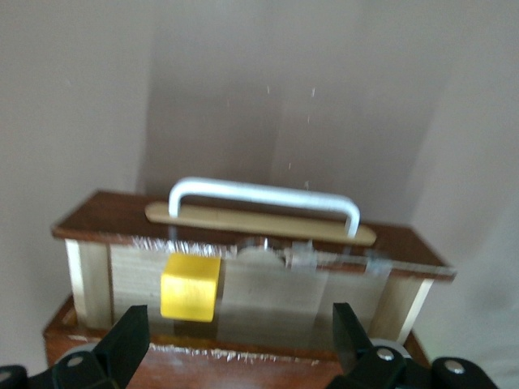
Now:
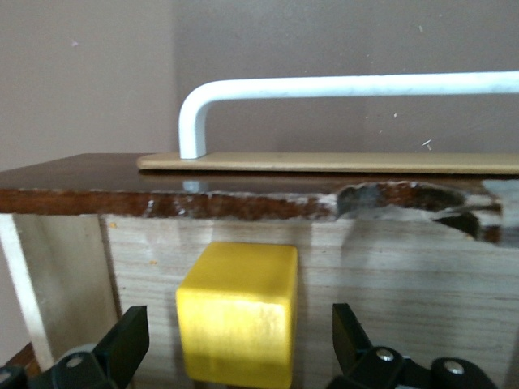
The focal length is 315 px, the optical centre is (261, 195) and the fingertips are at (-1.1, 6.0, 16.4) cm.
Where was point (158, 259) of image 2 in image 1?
[141, 254]
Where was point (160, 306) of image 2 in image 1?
[139, 278]
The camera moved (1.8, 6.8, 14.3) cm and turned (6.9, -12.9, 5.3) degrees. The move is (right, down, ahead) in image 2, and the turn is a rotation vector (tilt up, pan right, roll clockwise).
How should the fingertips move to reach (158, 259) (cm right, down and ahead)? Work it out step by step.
Match in image 1: (141, 254)
Lens distortion: small
Corrected for the turn = (141, 254) rotated by (-6.9, 12.9, -5.3) degrees = (222, 297)
Parallax in x = 222 - 158 = 64 px
Pixels from centre = 222 - 261 = -39 px
Depth = (focal length * move right - pixels from centre * move ahead) / parallax = (315 * 1.8 - (-39) * 14.3) / 64 = (567 - (-557.7)) / 64 = 1124.7 / 64 = 17.6 cm
Right of the camera = (x - centre x) * depth / focal length = (158 - 261) * 17.6 / 315 = -5.8 cm
Down from the camera = (y - centre y) * depth / focal length = (259 - 195) * 17.6 / 315 = 3.6 cm
Offset = (right, down, depth) - fingertips = (-5.8, 3.6, 17.6) - (-1.1, 6.0, 16.4) = (-4.7, -2.4, 1.2) cm
Would closing now pinch that exact spot? no
